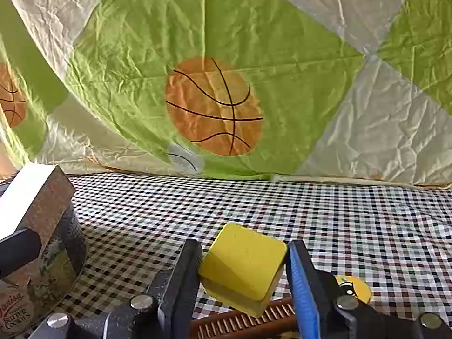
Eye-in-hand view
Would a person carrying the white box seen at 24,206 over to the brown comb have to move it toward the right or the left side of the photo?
right
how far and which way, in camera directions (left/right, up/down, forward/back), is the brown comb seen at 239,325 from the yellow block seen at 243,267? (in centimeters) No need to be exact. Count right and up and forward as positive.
+0, -7, +8
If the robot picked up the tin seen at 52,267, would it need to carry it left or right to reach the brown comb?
right
